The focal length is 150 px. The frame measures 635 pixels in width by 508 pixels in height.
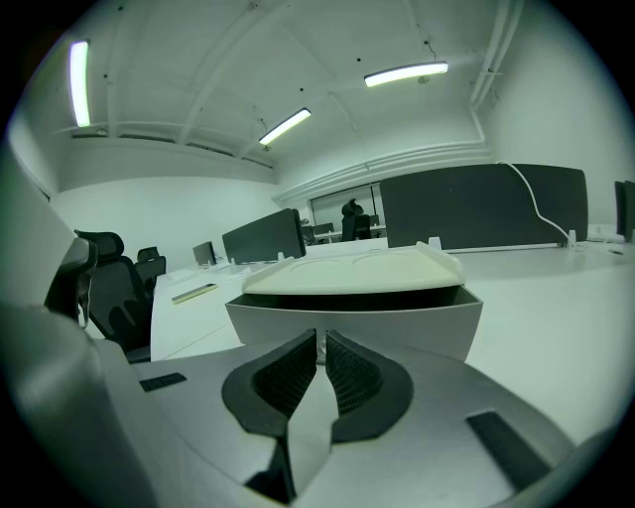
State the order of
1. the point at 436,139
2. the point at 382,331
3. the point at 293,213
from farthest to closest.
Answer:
1. the point at 436,139
2. the point at 293,213
3. the point at 382,331

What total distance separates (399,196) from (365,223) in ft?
7.38

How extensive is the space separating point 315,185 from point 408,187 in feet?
11.12

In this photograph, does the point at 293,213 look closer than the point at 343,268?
No

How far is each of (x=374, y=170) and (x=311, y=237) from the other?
204.2cm

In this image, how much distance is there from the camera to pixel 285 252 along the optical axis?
2.390 ft

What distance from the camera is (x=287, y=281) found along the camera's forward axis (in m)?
0.17

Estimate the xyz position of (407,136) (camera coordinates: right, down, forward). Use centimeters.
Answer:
(170.7, -234.2, 222.4)

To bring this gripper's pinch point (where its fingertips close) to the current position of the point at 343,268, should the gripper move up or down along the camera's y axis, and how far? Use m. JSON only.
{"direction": "up", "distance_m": 0.037}

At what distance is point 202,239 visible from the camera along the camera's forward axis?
2.39 meters

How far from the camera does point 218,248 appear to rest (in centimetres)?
263.0

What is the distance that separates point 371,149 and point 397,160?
2.071 ft

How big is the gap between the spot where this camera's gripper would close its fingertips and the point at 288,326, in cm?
4.0

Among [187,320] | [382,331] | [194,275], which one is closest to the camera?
[382,331]

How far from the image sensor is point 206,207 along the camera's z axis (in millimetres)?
2481

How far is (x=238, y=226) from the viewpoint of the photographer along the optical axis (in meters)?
3.02

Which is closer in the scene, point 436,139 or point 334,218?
point 436,139

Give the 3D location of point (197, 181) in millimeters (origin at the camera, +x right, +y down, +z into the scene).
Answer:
(-2471, -1506, 2333)

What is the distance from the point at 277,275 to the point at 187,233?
3.08 metres

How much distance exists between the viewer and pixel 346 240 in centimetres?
159.3

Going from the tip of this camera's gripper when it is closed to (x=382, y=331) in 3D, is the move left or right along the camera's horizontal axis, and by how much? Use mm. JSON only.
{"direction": "right", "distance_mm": 59}

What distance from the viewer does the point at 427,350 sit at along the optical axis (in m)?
0.10

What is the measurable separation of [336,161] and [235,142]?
244.1cm

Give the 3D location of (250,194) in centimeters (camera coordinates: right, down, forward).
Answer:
(-171.4, -149.0, 332.7)

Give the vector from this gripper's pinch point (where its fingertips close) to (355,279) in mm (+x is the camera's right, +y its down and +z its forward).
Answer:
(42, -29, 40)

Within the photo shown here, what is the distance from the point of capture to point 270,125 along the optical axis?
2550mm
